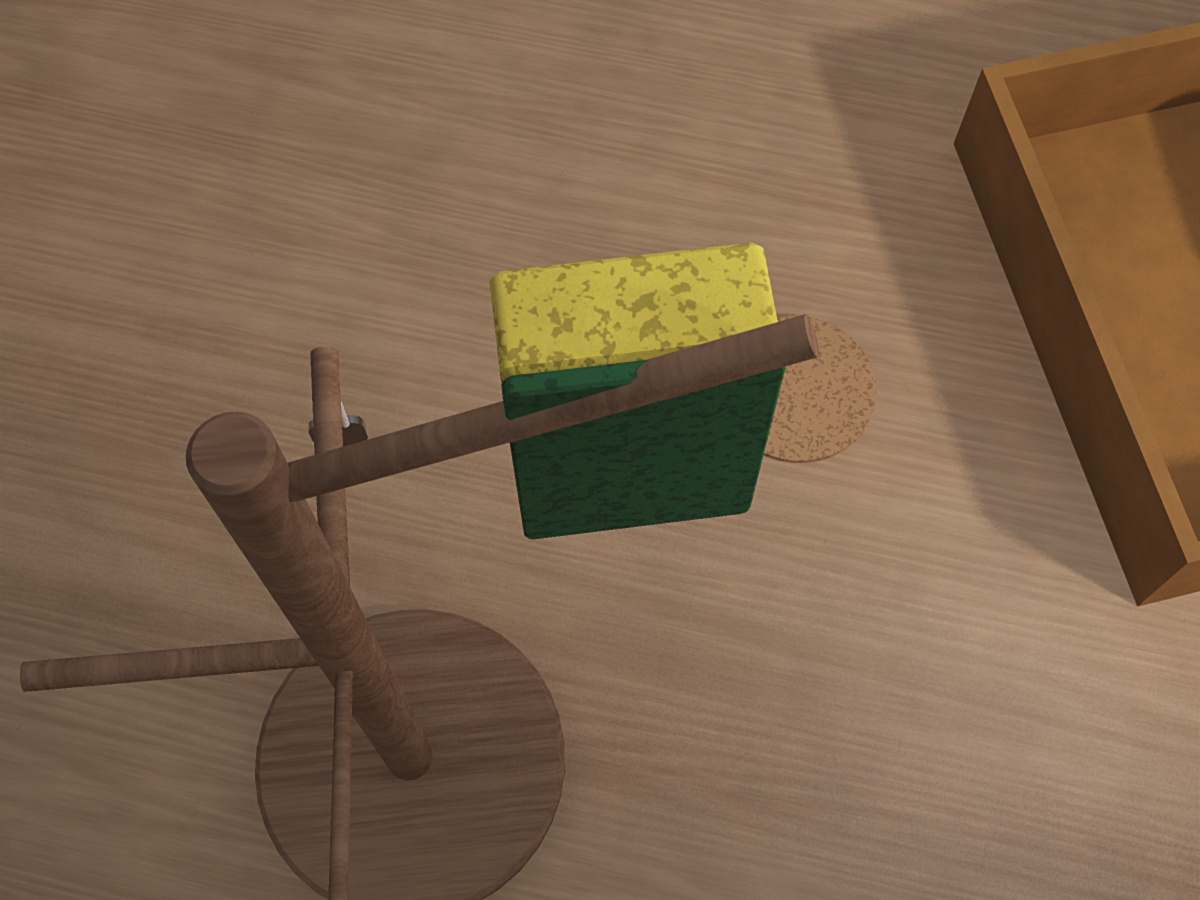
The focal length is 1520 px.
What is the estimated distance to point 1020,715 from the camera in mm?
790

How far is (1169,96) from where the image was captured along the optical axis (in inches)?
36.07

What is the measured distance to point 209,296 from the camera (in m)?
0.882

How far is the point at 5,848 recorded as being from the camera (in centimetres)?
76.3

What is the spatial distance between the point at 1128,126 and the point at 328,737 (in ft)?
1.943

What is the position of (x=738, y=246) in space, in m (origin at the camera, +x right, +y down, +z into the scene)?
(0.035, -0.052, 0.390)

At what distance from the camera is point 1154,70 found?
34.80 inches

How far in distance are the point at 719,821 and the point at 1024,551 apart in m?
0.222

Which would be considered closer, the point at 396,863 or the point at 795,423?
the point at 396,863

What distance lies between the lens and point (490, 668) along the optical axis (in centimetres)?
78.4

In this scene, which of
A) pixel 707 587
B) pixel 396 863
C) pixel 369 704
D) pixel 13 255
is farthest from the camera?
pixel 13 255

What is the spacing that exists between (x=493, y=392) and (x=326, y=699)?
0.644ft

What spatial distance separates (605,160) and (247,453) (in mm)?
564

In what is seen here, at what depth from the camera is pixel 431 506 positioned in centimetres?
83.3

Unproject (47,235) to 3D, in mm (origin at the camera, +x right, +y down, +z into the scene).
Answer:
(-326, -126, 897)

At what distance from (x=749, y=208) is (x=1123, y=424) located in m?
0.255

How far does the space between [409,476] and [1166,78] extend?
0.500 m

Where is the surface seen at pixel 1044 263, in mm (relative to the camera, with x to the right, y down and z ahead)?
(242, -102, 830)

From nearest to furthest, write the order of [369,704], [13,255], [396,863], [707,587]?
[369,704] → [396,863] → [707,587] → [13,255]

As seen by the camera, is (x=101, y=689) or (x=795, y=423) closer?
(x=101, y=689)

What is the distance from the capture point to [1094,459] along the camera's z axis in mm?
824

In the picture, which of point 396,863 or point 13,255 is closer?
point 396,863

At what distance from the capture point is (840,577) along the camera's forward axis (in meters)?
0.818
